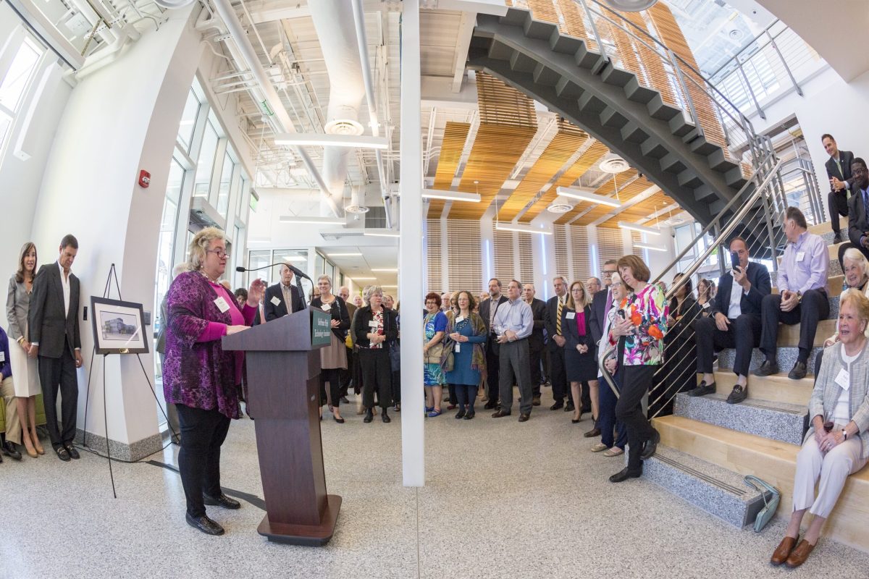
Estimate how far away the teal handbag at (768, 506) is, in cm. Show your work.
Edge pixels: (748, 475), (759, 532)
True span ~ 28.2 cm
Span in the image = sqrt((759 - 748)**2 + (532 - 475)**2) = 58 px
Focal length ~ 420 px
Depth = focal length * true span / span in the image = 420 * 28.2 / 58 = 204.2 cm
